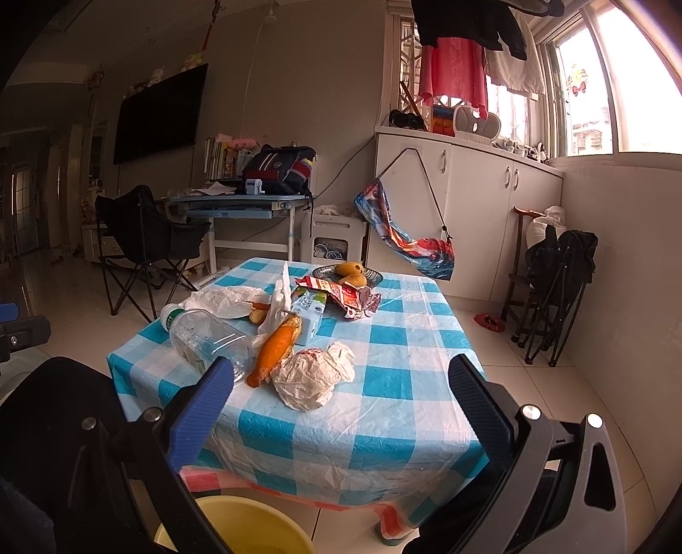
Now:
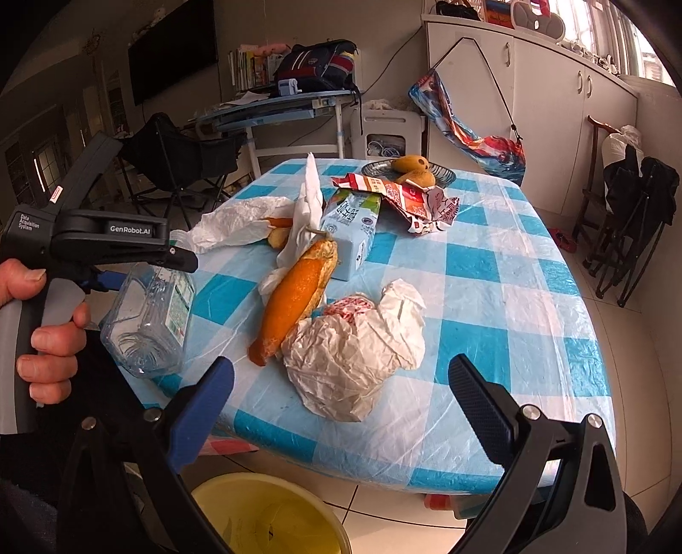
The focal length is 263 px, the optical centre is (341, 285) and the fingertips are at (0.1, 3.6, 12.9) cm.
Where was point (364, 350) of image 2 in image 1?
[322, 368]
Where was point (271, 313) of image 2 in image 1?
[264, 354]
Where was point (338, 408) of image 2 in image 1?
[307, 402]
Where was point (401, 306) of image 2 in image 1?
[340, 352]
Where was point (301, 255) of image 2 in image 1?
[280, 324]
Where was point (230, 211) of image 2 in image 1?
[218, 293]
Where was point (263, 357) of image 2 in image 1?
[258, 380]
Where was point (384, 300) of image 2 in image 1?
[330, 349]
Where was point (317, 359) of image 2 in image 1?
[296, 375]
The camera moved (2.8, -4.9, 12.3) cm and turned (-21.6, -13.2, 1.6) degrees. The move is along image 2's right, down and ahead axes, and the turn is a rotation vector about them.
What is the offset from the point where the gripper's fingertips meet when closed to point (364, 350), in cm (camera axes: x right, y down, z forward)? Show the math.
Same point in image 1: (322, 368)
Lens distortion: small
Corrected for the turn = (322, 368) rotated by (21.6, 13.2, -1.6) degrees = (384, 266)
Shift in y = 266 - 350 = -84 px
Pixels from centre = 266 - 285 = -19 px
Depth = (focal length * move down - pixels from centre * move ahead) / shift = (263 * (-4.9) - (-19) * 12.3) / (-84) = (-1288.7 - (-233.7)) / (-84) = -1055 / (-84) = 12.6 cm
Right of the camera = (x - centre x) * depth / focal length = (364 - 341) * 12.6 / 263 = 1.1 cm
Down from the camera = (y - centre y) * depth / focal length = (350 - 285) * 12.6 / 263 = 3.1 cm
Offset = (right, down, depth) - fingertips = (1.1, 3.1, 12.6) - (0.1, 3.6, 12.9) = (1.0, -0.5, -0.3) cm
Would closing now pinch that exact spot? yes
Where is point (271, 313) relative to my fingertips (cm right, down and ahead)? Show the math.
Same point in image 1: (264, 354)
Lens distortion: too large to triangulate
Depth ~ 16.4 cm
Right of the camera = (x - centre x) * depth / focal length = (271 - 341) * 16.4 / 263 = -4.4 cm
Down from the camera = (y - centre y) * depth / focal length = (313 - 285) * 16.4 / 263 = 1.7 cm
Offset = (right, down, depth) - fingertips = (-4.4, 1.7, 16.4) - (0.1, 3.6, 12.9) = (-4.5, -1.9, 3.5) cm
Would closing now pinch that exact spot? no
